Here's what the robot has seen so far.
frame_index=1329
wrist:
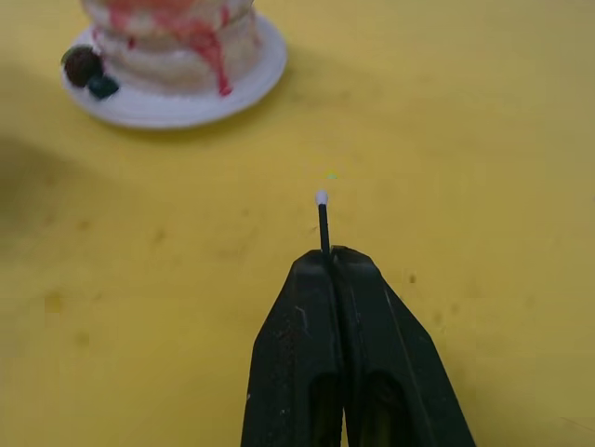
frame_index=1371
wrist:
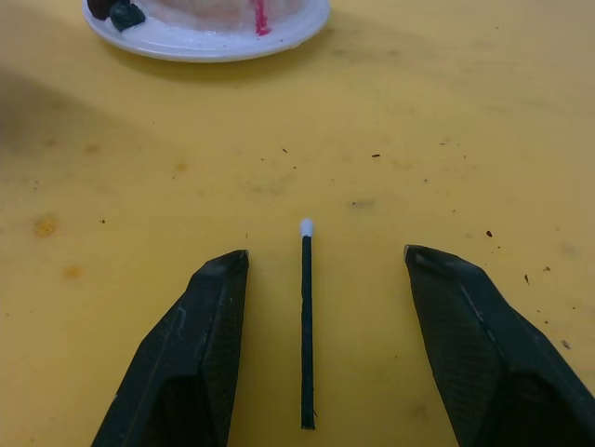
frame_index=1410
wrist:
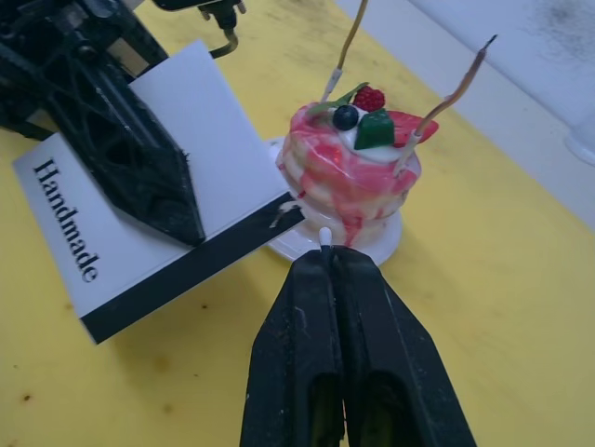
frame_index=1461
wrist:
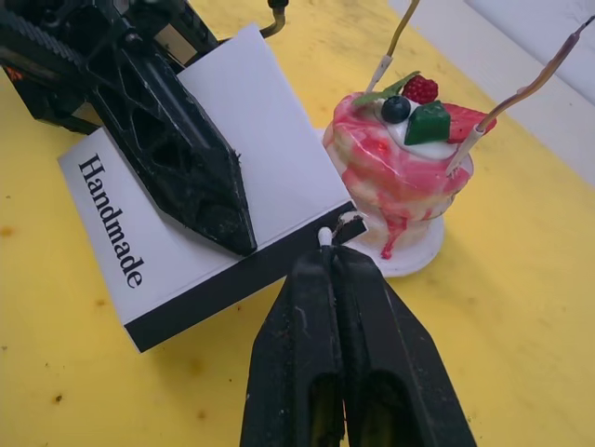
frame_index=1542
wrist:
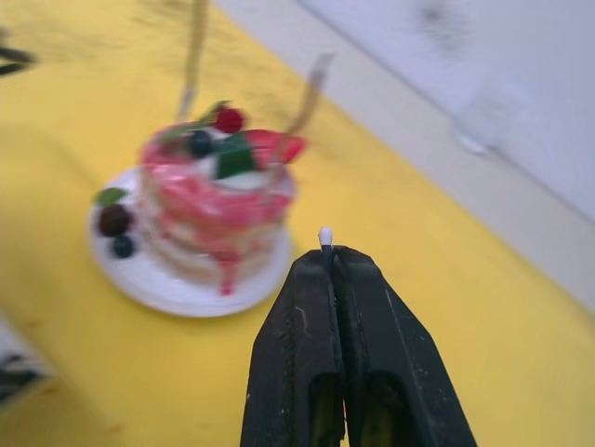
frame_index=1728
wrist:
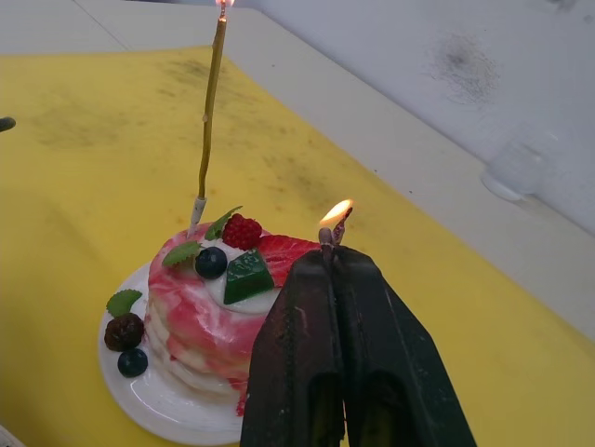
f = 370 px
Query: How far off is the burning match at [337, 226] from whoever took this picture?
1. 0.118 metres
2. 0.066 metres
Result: 1
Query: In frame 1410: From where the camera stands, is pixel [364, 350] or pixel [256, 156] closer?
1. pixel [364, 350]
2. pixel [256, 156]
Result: 1
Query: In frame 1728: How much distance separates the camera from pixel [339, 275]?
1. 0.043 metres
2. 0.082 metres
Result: 2
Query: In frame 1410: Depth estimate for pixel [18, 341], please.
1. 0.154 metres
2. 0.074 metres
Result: 1
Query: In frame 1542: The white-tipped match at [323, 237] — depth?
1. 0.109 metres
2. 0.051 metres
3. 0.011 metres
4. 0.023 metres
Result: 1
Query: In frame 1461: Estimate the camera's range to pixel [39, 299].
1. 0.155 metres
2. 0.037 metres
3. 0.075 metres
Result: 1
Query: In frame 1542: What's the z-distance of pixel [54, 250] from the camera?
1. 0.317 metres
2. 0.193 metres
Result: 2
